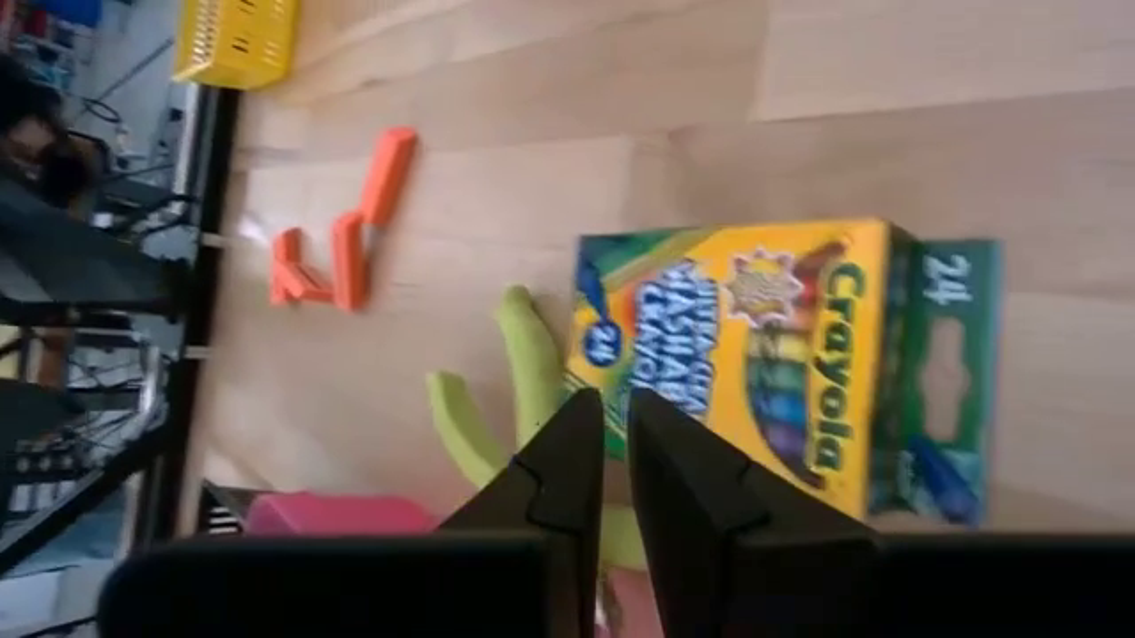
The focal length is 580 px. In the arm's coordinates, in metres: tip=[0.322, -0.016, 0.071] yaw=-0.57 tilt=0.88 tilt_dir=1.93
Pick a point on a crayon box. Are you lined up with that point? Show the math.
Crayon box: at (754, 362)
Where the gripper would land, going straight down: (763, 406)
Error right in the picture ≈ -0.002 m
Error up in the picture ≈ 0.012 m
Picture right, in the arm's axes = (cos(yaw), sin(yaw)) = (cos(-0.57), sin(-0.57)) = (0.842, -0.540)
Picture up, in the arm's axes = (-sin(yaw), cos(yaw)) = (0.540, 0.842)
Move = error right × picture right + error up × picture up = -0.002 × (0.842, -0.540) + 0.012 × (0.540, 0.842) = (0.005, 0.011) m
Goal = tip + move = (0.322, -0.016) + (0.005, 0.011) = (0.327, -0.005) m
Length of the move = √(0.005² + 0.011²) = 0.012 m
Lined up (within 0.02 m)? 0.012 < 0.02, so yes
